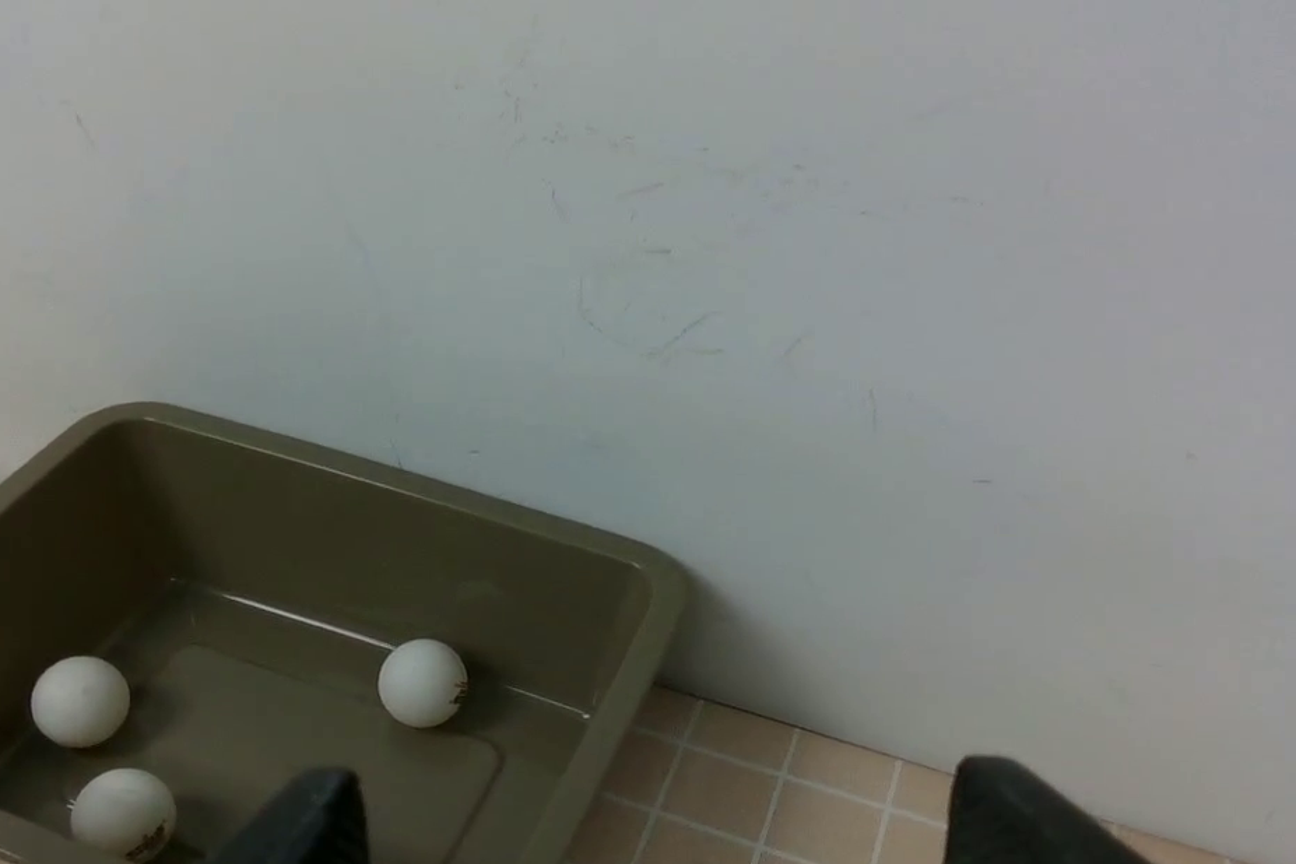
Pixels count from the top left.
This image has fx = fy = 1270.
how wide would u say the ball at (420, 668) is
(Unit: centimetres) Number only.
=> 4
